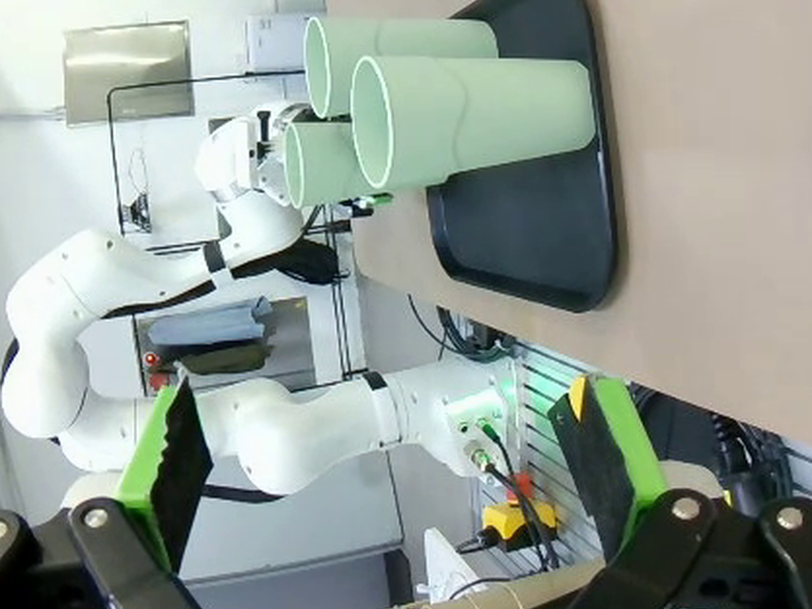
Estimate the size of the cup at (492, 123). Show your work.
Physical size ≈ 17.1 cm
Edge pixels: (353, 123), (594, 123)
Size in the image = 594 − 353 = 241 px
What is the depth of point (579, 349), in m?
0.536
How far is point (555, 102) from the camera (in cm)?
46.3
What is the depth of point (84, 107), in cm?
407.9
